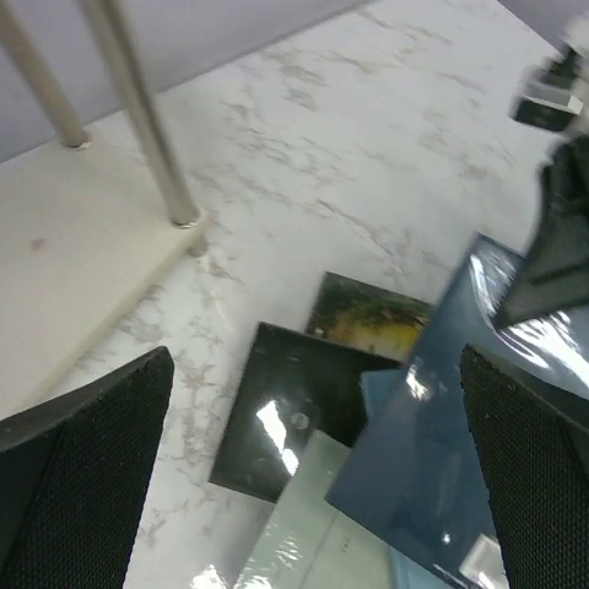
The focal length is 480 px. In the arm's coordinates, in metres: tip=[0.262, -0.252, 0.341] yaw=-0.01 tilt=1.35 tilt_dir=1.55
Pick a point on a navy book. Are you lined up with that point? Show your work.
Navy book: pixel (436, 423)
Going straight down, the gripper lands at: (311, 472)
Error right in the image ≈ 0.083 m
Error up in the image ≈ 0.018 m
Image right, in the arm's axes = (cos(yaw), sin(yaw)) = (cos(-0.01), sin(-0.01)) = (1.000, -0.010)
Image up, in the arm's axes = (-sin(yaw), cos(yaw)) = (0.010, 1.000)
Move = error right × image right + error up × image up = 0.083 × (1.000, -0.010) + 0.018 × (0.010, 1.000) = (0.083, 0.017) m
Target = tip + move = (0.262, -0.252) + (0.083, 0.017) = (0.345, -0.235) m
Distance to move = √(0.083² + 0.017²) = 0.085 m
Lined up (within 0.02 m)? 0.085 ≥ 0.02, so no
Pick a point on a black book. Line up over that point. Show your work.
Black book: pixel (288, 411)
Going straight down, the gripper lands at: (311, 472)
Error right in the image ≈ -0.022 m
Error up in the image ≈ 0.054 m
Image right, in the arm's axes = (cos(yaw), sin(yaw)) = (cos(-0.01), sin(-0.01)) = (1.000, -0.010)
Image up, in the arm's axes = (-sin(yaw), cos(yaw)) = (0.010, 1.000)
Move = error right × image right + error up × image up = -0.022 × (1.000, -0.010) + 0.054 × (0.010, 1.000) = (-0.021, 0.054) m
Target = tip + move = (0.262, -0.252) + (-0.021, 0.054) = (0.241, -0.198) m
Distance to move = √((-0.021)² + 0.054²) = 0.058 m
Lined up before the move (within 0.02 m)? 0.058 ≥ 0.02, so no
